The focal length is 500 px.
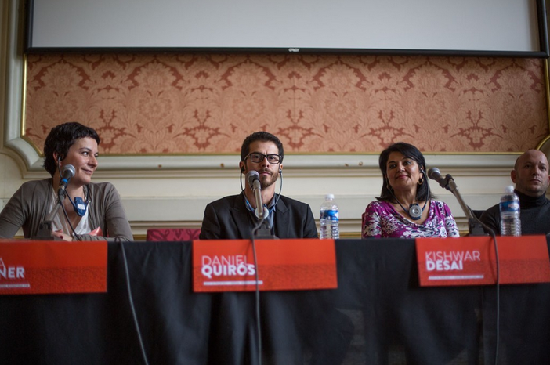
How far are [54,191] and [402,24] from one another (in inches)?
87.9

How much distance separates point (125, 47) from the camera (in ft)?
9.84

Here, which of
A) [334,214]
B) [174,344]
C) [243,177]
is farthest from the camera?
[243,177]

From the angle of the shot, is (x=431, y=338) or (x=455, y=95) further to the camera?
(x=455, y=95)

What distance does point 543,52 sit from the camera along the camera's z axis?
10.2 feet

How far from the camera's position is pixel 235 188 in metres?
2.95

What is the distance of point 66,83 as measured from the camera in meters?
3.01

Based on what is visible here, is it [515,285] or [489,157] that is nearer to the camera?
[515,285]

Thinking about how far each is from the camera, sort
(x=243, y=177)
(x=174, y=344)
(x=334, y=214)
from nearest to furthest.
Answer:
(x=174, y=344)
(x=334, y=214)
(x=243, y=177)

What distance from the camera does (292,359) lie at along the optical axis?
4.46ft

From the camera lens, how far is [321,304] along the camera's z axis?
1.40m

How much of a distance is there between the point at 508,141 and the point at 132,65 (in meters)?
2.37

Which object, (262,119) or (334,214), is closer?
(334,214)

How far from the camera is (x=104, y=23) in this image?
9.96ft

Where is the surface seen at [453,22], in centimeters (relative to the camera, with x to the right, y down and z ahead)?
(112, -101, 314)

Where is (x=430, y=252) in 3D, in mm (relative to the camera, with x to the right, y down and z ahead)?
(448, 202, 1441)

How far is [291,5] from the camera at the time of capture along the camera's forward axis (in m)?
3.10

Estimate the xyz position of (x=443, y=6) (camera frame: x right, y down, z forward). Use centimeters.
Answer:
(106, -111, 315)

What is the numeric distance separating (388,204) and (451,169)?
974 millimetres

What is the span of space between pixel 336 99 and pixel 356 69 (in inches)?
9.1

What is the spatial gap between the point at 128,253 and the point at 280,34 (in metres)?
2.05

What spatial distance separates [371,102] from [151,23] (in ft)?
4.70

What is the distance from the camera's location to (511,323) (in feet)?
4.73
